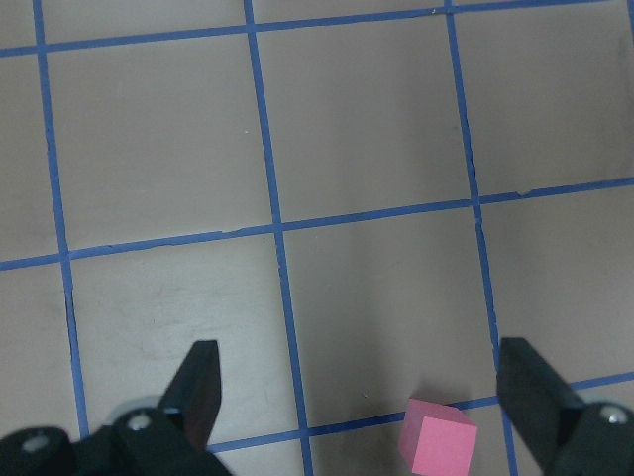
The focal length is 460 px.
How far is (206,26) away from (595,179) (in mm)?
503

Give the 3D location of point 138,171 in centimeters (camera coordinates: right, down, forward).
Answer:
(-21.1, -7.4, 52.4)

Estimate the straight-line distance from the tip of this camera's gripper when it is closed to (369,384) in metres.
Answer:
0.400

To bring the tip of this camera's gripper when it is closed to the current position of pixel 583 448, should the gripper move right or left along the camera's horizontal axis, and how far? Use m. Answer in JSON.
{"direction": "right", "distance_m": 0.036}

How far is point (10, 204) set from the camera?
1.673 ft

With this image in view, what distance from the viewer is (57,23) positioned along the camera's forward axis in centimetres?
52.3

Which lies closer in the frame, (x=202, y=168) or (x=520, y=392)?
(x=520, y=392)

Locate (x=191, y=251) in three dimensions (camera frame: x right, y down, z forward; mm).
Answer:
(-151, 17, 525)

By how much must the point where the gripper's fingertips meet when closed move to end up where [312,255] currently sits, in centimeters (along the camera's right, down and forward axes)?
(-2.6, -1.6, 37.7)

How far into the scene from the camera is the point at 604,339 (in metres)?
0.561

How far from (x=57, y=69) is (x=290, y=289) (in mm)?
361

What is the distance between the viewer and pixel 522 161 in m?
0.561

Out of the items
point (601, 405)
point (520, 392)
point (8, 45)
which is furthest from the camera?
point (8, 45)

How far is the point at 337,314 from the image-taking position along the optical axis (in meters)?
0.535

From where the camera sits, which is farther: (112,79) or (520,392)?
(112,79)

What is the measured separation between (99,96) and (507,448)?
0.624m

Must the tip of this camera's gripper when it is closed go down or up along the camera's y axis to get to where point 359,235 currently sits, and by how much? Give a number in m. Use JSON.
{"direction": "up", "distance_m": 0.039}

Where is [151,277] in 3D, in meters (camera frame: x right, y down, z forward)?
(-0.195, 0.046, 0.520)

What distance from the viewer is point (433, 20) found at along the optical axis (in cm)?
56.0

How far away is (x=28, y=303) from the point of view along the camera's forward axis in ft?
1.664

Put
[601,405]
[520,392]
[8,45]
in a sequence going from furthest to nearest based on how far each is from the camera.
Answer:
[8,45] > [520,392] > [601,405]

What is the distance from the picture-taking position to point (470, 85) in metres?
0.560

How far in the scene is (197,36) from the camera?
21.09 inches

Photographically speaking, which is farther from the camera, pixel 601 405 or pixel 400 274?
pixel 400 274

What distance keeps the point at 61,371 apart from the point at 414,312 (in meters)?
0.400

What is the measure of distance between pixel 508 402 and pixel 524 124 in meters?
0.503

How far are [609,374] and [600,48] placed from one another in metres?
0.403
